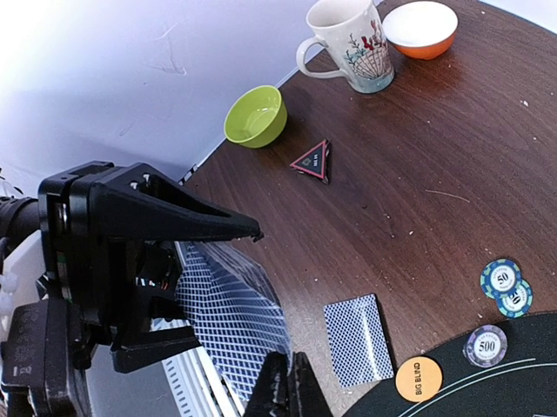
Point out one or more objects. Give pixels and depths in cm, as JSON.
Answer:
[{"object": "orange bowl", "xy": [420, 28], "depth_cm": 37.5}, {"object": "cream mug", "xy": [352, 35], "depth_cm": 31.2}]

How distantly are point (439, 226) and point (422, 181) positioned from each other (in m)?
0.060

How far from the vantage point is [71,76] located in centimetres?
39.4

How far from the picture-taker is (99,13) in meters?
0.346

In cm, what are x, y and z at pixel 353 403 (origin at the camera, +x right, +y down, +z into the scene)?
(7.8, 21.6, 26.8)

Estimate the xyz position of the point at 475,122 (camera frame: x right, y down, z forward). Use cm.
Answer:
(24.4, -10.5, 30.9)

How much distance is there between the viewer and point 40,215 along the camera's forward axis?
0.097m

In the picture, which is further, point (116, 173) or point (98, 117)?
point (98, 117)

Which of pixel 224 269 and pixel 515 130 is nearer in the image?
pixel 224 269

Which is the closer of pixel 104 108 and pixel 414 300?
pixel 414 300

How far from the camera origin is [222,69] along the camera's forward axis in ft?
1.702

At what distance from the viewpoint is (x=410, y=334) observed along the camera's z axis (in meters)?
0.270

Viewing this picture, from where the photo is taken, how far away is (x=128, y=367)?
0.126 m

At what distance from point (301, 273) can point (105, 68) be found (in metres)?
0.472

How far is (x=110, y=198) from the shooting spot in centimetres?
10.2

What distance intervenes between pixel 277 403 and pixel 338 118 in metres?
0.415

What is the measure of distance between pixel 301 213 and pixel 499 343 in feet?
0.950

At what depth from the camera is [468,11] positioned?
0.368 m
